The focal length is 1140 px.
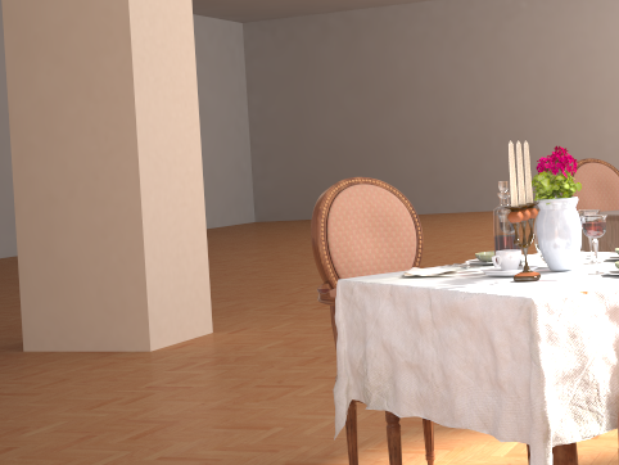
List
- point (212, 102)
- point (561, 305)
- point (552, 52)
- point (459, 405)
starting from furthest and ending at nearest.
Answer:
point (212, 102)
point (552, 52)
point (459, 405)
point (561, 305)

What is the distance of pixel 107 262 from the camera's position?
22.0ft

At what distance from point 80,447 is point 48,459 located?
16 centimetres

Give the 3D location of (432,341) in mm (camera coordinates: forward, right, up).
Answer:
(2592, 279, -246)

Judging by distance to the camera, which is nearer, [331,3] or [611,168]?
[611,168]

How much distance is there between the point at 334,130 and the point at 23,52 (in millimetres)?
15484

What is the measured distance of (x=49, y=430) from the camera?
15.4 ft

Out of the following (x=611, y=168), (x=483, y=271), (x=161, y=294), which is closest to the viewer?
(x=483, y=271)

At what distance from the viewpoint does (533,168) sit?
67.0ft

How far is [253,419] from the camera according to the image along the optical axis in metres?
4.57

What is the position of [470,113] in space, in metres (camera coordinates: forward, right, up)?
(20.86, 2.98, 2.20)

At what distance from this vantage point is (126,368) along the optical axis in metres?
6.09

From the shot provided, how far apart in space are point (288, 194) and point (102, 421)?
18016mm

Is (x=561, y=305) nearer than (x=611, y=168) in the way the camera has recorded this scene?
Yes

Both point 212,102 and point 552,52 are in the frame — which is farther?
point 212,102

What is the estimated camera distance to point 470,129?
20.9 meters

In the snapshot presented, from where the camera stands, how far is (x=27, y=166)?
690 cm

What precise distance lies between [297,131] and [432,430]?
19106 mm

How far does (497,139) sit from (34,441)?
667 inches

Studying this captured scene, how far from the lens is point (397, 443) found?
3.07 m

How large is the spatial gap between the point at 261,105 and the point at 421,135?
3492 mm

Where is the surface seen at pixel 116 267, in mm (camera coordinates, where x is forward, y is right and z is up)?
(6666, -1093, -196)

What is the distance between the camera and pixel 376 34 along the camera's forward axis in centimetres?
2158
